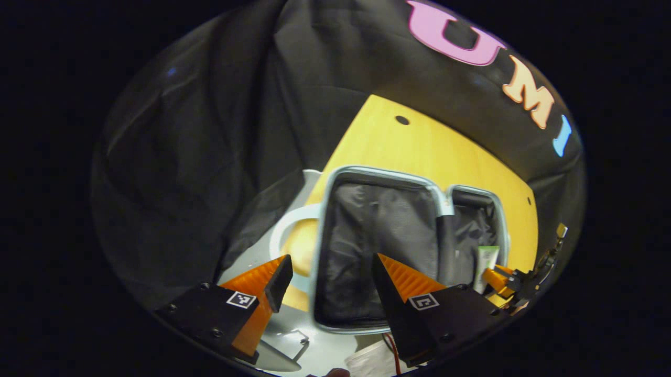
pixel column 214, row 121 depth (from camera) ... 34.3 cm
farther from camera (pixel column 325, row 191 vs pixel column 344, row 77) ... pixel column 344, row 77
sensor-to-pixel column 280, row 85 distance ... 52.0 cm
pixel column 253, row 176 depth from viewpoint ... 69.7 cm
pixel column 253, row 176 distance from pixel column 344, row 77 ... 60.9 cm
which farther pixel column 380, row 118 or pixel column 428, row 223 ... pixel column 380, row 118
